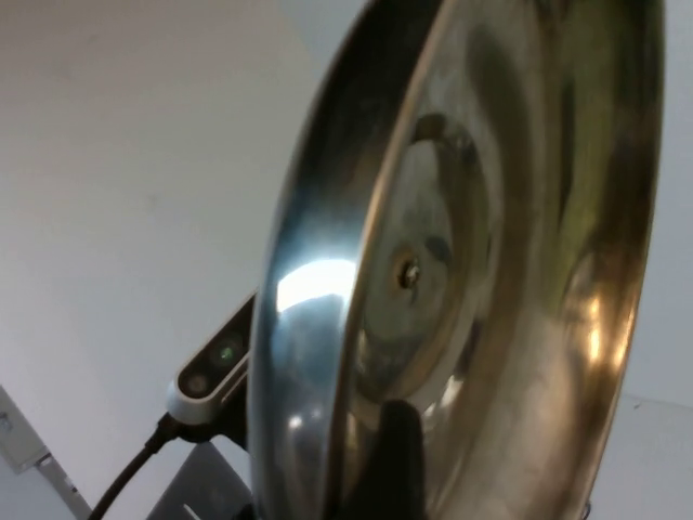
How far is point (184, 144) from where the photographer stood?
684 mm

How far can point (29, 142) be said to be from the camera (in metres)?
0.705

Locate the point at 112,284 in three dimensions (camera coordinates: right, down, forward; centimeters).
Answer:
(-25.5, 1.1, 72.4)

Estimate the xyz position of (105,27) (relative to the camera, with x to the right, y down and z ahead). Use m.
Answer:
(-0.239, -0.247, 0.663)

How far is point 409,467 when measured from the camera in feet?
0.301

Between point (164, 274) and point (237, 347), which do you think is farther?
point (164, 274)

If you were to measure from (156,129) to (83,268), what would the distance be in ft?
0.571

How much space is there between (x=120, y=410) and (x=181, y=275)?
16.9 centimetres

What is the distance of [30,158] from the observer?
2.327ft

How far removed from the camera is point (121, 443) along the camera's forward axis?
2.441ft

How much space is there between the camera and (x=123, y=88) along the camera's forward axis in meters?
0.679

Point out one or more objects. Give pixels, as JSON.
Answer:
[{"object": "hollow underside", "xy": [509, 239]}]

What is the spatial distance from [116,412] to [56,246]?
0.195 meters

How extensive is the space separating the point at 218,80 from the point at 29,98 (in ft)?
0.668

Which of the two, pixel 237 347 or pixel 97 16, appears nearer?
pixel 237 347

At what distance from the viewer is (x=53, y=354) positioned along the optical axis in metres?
0.740

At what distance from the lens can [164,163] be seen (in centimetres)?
69.2
